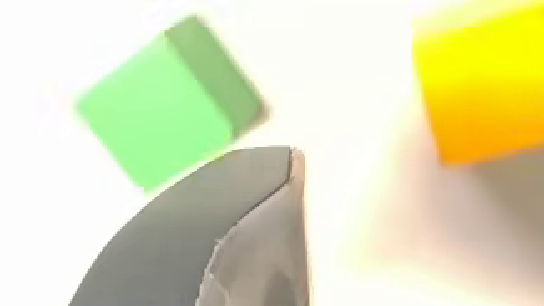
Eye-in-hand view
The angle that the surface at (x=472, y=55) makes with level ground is 1°.
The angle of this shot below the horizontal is 67°.
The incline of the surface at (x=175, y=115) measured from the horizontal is 2°.
